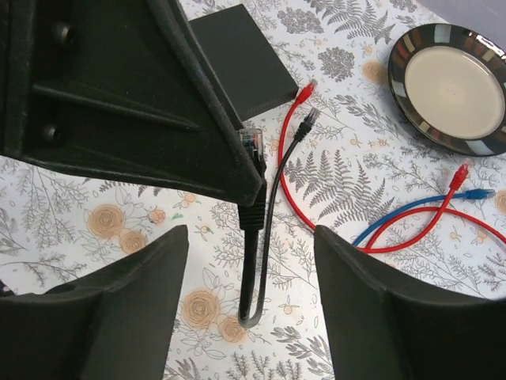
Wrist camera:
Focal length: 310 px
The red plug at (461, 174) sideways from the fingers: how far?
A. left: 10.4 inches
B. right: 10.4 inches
B.
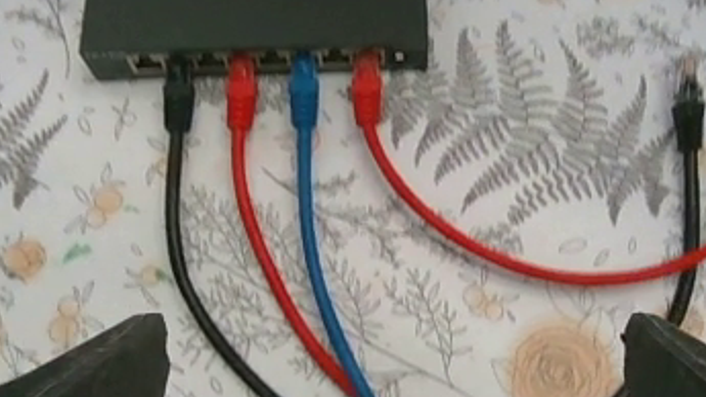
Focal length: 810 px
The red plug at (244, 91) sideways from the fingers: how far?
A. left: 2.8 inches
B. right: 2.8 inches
A.
